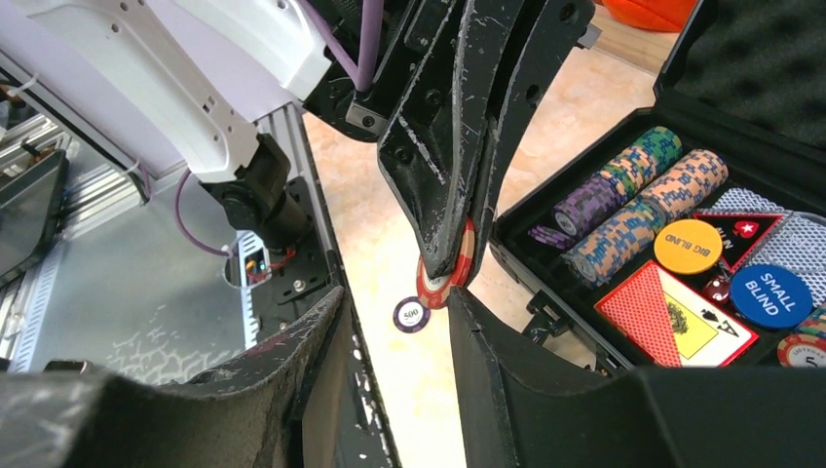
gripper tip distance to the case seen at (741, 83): 0.392 m
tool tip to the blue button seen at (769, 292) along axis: 0.085 m
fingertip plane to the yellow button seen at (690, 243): 0.135 m
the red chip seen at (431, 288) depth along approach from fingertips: 0.008 m
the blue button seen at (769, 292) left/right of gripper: right
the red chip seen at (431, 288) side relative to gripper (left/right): right
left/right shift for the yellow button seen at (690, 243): right 0.230 m
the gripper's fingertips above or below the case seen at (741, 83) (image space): below
